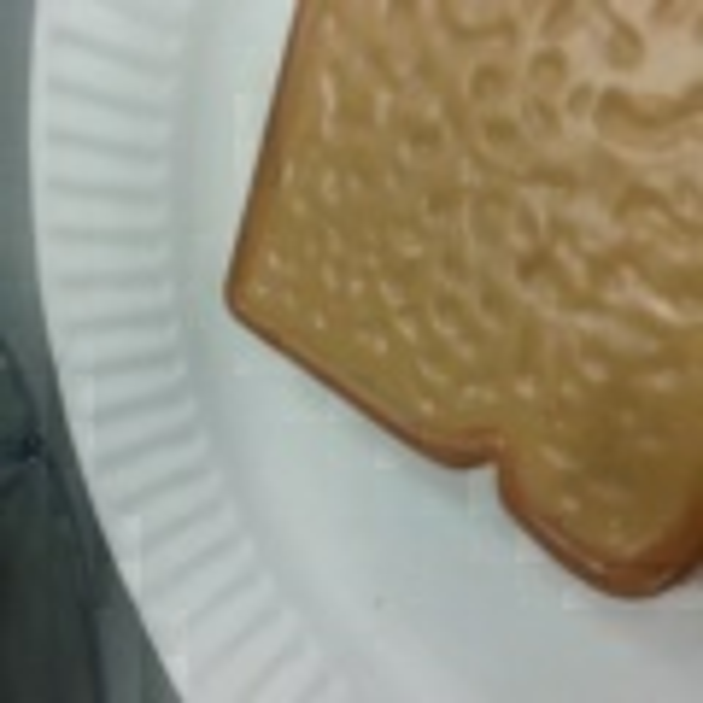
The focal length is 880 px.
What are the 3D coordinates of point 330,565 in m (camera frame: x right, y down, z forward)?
(-0.009, 0.033, 0.157)

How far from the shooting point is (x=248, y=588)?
0.538 ft

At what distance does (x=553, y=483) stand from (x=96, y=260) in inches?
4.03

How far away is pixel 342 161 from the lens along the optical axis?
0.406 ft

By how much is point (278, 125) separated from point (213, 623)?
0.091 metres

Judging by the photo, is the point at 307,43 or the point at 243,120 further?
the point at 243,120

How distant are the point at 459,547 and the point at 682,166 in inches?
2.76

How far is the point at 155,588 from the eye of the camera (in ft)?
0.558

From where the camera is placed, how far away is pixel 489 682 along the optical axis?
5.53 inches

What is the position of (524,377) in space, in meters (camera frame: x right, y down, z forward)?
(0.018, 0.000, 0.111)

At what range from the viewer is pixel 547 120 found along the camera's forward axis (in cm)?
10.4

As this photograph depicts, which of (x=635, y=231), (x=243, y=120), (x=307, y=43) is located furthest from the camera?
(x=243, y=120)

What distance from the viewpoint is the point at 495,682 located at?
0.140m

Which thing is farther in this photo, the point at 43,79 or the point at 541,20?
the point at 43,79

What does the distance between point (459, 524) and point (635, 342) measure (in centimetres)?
5.0

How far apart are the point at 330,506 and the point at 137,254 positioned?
6.0 cm

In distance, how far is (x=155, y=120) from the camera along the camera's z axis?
160 mm

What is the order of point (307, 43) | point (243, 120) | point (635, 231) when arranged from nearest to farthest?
point (635, 231) < point (307, 43) < point (243, 120)

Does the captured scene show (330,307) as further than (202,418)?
No

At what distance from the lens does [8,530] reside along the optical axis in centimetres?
24.5

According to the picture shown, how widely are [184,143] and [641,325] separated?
0.095 m

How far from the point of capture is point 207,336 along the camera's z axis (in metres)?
0.167

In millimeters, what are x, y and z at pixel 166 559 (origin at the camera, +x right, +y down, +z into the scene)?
(-41, 34, 170)
